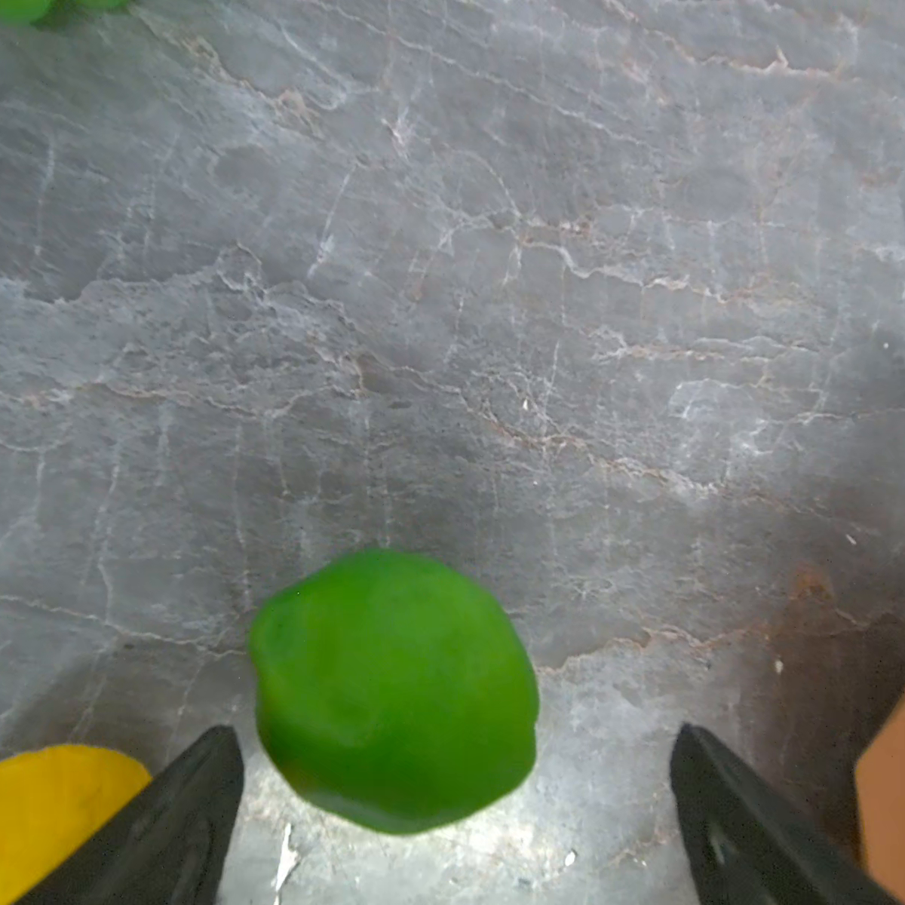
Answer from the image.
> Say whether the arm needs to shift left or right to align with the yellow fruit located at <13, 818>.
Looks like left.
